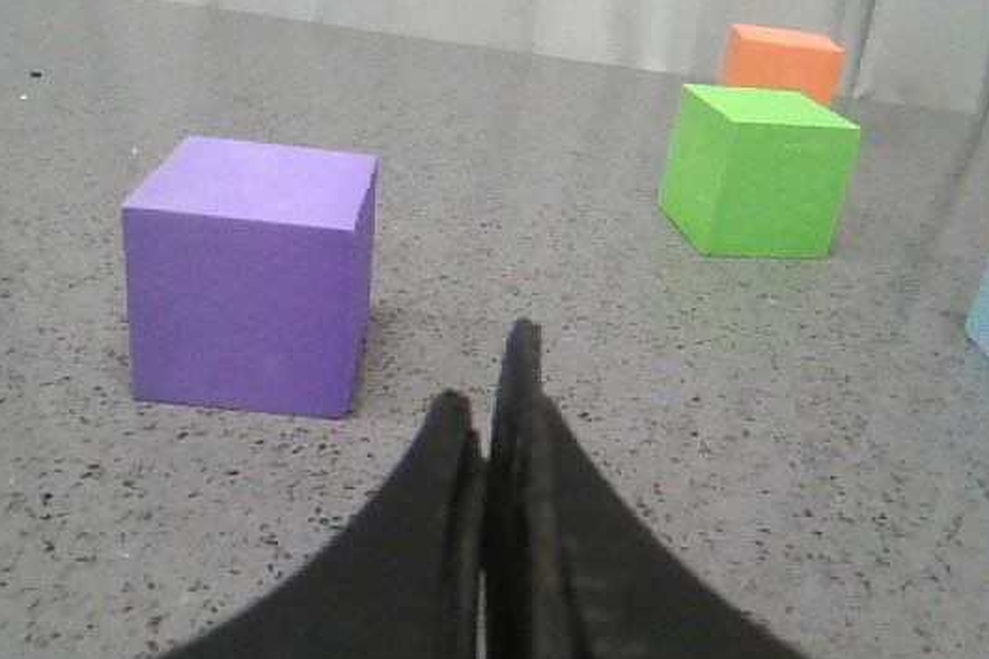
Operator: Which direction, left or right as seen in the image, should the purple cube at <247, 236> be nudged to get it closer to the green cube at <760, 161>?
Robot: Right
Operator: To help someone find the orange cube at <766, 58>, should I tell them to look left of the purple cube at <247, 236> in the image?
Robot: No
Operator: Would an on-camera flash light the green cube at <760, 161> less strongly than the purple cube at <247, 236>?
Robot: Yes
